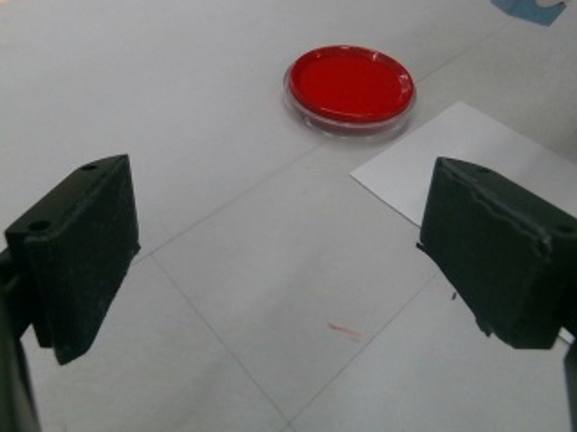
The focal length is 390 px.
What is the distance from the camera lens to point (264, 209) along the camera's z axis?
0.195 metres

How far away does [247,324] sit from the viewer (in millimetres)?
158

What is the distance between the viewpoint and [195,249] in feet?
0.584

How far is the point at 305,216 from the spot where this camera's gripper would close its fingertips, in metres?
0.088

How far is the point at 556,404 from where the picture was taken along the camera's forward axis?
15.1 centimetres

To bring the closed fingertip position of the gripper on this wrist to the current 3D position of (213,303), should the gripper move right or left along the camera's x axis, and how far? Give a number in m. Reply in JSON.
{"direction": "left", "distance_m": 0.027}

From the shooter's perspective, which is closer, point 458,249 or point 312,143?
point 458,249

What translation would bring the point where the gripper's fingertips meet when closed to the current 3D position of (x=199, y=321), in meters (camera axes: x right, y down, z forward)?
(-0.032, 0.048, 0.050)

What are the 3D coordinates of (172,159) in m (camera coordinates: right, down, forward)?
(-0.064, -0.031, 0.211)

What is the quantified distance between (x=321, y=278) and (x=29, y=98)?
0.215 m

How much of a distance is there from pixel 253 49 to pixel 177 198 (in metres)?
0.148

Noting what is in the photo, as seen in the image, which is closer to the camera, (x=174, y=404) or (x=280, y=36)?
(x=174, y=404)

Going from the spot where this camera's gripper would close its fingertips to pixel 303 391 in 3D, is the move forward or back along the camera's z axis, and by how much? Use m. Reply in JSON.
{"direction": "forward", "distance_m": 0.037}

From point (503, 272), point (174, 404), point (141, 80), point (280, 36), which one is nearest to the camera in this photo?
point (503, 272)

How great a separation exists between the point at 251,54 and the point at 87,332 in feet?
0.824

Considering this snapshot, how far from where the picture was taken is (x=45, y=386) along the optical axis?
13.6cm

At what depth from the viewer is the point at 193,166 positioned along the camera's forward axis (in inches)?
8.24

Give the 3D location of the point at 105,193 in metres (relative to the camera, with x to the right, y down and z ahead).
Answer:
(-0.038, -0.005, 0.079)

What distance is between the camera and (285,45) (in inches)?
11.39

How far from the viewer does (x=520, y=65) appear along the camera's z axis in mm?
293

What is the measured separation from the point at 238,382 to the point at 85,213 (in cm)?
9.8

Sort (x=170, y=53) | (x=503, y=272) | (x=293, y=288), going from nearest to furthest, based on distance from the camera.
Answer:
(x=503, y=272), (x=293, y=288), (x=170, y=53)

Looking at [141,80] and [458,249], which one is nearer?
[458,249]

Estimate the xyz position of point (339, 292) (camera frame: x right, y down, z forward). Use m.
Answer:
(0.022, 0.033, 0.171)

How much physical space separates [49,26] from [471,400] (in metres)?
0.361

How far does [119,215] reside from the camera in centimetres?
8.4

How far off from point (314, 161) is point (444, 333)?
107mm
